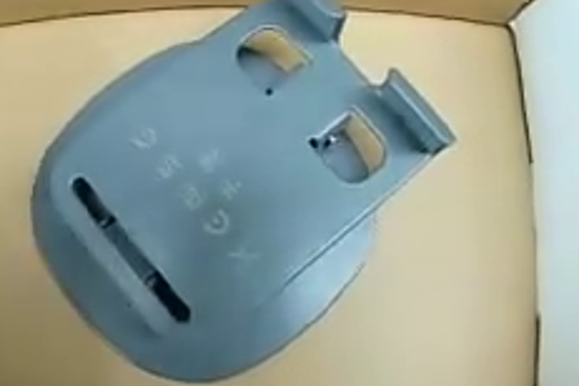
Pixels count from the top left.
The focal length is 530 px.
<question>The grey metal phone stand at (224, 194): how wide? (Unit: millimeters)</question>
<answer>roughly 89 mm</answer>
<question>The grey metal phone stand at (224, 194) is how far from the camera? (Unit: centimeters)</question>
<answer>Its depth is about 11.6 cm.</answer>
